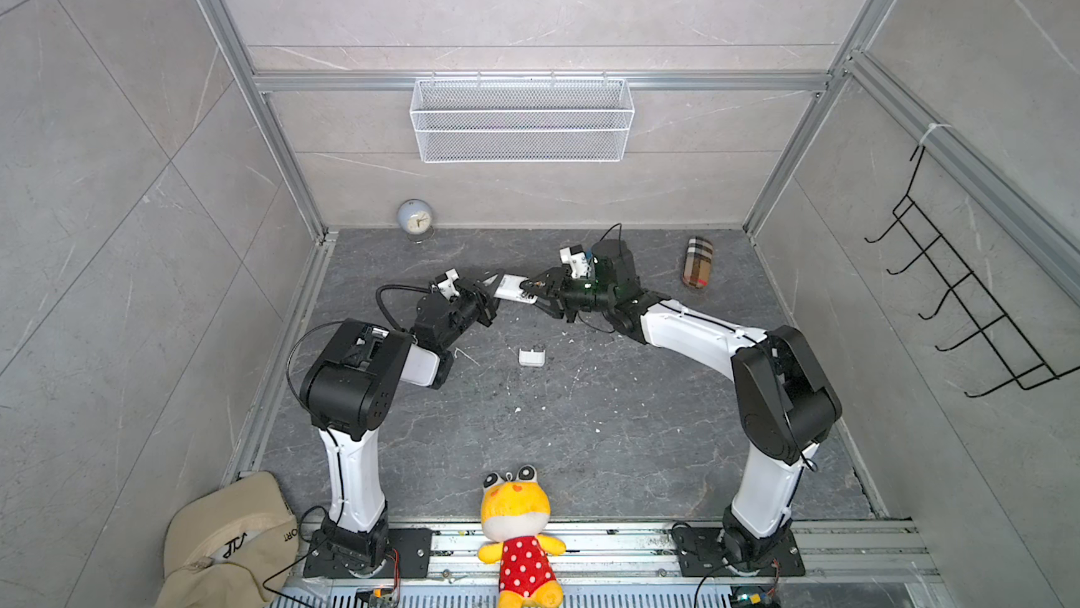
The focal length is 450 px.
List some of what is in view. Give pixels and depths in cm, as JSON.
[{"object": "beige cap", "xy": [232, 549], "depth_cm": 75.2}, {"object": "white wire mesh basket", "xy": [455, 125], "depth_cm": 90.0}, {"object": "yellow frog plush toy", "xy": [515, 506], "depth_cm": 72.7}, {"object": "aluminium rail", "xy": [621, 553], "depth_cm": 76.3}, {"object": "plaid cylindrical can", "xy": [698, 264], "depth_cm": 111.4}, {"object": "small round clock", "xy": [414, 216], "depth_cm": 115.7}]
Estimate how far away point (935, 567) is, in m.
0.745
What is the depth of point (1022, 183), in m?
0.618
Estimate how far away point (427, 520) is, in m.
0.798
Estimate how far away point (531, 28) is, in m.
0.867
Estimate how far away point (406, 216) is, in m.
1.162
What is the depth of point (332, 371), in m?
0.548
